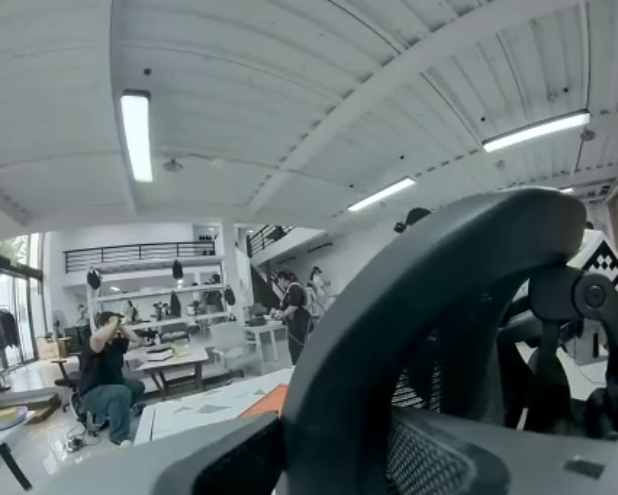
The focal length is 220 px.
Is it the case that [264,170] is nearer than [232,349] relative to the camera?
No

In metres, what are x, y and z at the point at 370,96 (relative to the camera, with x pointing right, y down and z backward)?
(0.504, -1.340, -1.760)

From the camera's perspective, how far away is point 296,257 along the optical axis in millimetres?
5502

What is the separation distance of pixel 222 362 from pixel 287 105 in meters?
2.868

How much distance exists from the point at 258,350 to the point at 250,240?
3.681m

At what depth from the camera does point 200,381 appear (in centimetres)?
194.7

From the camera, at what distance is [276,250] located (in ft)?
16.973

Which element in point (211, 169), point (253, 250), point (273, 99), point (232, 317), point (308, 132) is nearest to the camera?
point (273, 99)

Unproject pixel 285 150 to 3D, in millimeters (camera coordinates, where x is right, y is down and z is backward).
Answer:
(-295, -1192, -2662)

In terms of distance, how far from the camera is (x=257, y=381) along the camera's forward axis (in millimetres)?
841

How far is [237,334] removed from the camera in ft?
9.133

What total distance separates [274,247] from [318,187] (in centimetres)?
206.5

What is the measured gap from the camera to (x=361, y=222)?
4811mm

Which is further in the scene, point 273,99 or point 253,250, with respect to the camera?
point 253,250

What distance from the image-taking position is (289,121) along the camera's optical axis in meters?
2.199

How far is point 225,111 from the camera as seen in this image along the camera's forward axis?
1.932 metres

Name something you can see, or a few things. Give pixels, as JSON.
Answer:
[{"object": "black rail", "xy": [441, 285]}]

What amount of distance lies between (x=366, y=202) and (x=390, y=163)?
2.218ft
